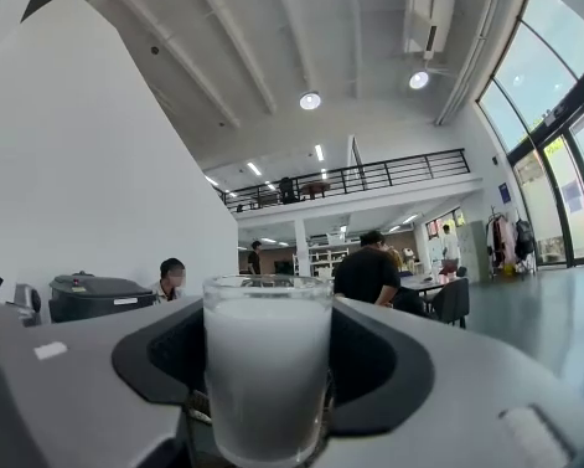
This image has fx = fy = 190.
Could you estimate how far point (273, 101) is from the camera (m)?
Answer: 4.59 m from the camera.
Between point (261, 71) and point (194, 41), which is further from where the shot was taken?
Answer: That would be point (261, 71).
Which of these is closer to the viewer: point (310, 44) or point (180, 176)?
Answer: Point (180, 176) is closer.
